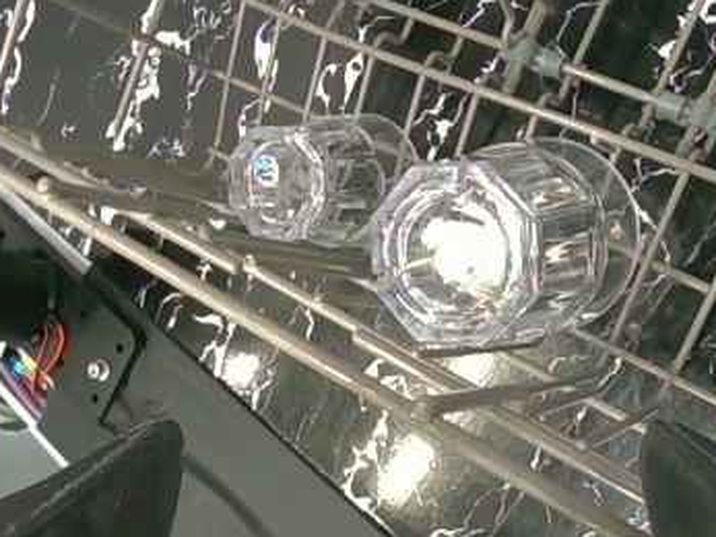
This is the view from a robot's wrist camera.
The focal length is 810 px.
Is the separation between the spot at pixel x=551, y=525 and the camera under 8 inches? no
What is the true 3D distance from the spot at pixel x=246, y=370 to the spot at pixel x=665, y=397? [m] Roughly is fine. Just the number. 0.24
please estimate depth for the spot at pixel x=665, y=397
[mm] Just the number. 360
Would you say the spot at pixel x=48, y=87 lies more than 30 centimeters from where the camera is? yes
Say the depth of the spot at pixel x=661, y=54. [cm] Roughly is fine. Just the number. 37
